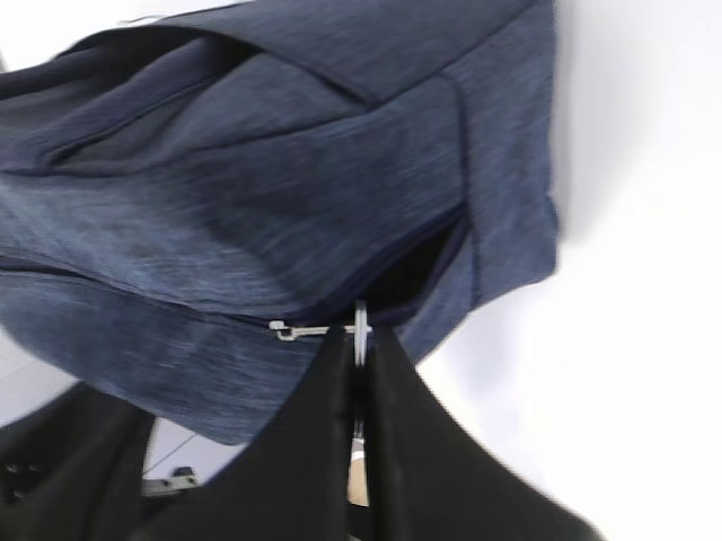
- more distant of pixel (615, 428) / pixel (415, 415): pixel (615, 428)
- depth reading for pixel (600, 193): 24.9 cm
- real distance pixel (615, 428) to pixel (599, 182): 14.0 cm
- viewer distance to pixel (69, 44): 53.8 cm
- pixel (593, 98) distance from viewpoint: 23.4 cm
